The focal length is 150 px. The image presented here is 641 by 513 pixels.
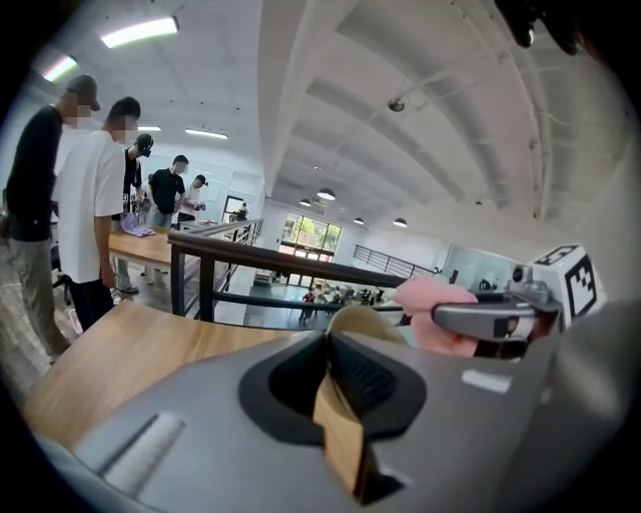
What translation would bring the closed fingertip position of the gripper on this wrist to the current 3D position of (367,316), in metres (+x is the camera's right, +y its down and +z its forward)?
(0.034, 0.006, 0.033)

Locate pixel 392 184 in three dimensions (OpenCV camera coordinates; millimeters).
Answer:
(2610, -2806, 5326)

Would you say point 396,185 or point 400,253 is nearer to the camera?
point 396,185

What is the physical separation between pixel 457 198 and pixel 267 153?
20.397 ft

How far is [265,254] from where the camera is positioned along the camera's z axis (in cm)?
60.8

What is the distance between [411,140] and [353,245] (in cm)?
607.1

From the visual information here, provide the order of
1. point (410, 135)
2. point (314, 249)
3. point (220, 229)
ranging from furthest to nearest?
point (314, 249)
point (410, 135)
point (220, 229)

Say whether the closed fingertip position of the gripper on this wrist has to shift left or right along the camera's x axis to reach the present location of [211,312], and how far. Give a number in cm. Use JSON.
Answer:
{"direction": "left", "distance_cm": 53.1}

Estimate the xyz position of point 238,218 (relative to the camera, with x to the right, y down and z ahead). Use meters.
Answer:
(-2.827, -1.230, 4.487)

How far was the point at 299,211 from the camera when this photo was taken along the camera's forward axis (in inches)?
294.14

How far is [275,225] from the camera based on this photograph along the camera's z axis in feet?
25.03

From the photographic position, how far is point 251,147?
405.3 cm

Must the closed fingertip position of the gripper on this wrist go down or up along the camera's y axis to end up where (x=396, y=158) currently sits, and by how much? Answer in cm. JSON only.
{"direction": "up", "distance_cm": 299.9}

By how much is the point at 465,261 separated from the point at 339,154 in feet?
22.14

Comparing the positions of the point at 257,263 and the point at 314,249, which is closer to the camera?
the point at 257,263

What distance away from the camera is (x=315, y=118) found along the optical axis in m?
3.02

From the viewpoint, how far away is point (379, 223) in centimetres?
760.4

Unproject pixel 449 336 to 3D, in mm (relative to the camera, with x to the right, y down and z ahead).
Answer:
(134, 86, 125)

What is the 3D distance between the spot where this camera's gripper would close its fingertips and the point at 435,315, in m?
0.12

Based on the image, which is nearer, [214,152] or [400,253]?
[214,152]

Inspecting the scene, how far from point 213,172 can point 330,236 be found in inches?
236.24

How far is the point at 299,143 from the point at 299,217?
380.6 cm

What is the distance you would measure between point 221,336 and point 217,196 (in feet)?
18.04

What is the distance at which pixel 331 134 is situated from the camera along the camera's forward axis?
3604 millimetres

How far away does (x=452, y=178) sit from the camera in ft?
11.88

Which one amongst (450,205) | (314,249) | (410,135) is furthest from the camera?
(314,249)

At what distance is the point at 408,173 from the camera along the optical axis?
4.42 metres
